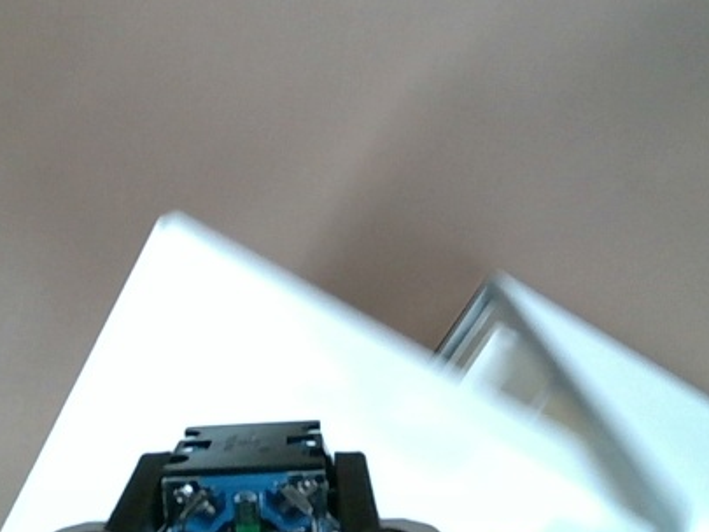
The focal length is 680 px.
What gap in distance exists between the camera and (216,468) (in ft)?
0.472

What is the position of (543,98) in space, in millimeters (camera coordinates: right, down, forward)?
(120, -107, 441)

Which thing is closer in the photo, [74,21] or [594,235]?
[74,21]

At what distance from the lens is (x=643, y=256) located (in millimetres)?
469

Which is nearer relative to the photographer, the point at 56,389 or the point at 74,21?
the point at 74,21

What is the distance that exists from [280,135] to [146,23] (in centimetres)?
11.4

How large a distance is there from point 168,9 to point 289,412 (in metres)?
0.276

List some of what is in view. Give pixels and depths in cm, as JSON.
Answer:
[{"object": "white drawer", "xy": [468, 433], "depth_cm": 32.1}]

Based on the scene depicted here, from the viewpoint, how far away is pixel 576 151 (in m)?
0.450

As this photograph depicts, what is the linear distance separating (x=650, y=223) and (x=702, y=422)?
0.458ft

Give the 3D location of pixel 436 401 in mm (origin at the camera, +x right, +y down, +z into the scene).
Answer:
(37, 61, 314)

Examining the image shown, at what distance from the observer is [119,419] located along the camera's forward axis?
28.4 cm

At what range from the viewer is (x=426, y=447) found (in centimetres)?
31.5

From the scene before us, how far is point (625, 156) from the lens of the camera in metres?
0.451

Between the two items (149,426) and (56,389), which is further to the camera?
(56,389)

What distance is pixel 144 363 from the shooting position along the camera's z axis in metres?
0.276

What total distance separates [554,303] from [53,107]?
1.200 ft

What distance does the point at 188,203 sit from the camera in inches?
17.95
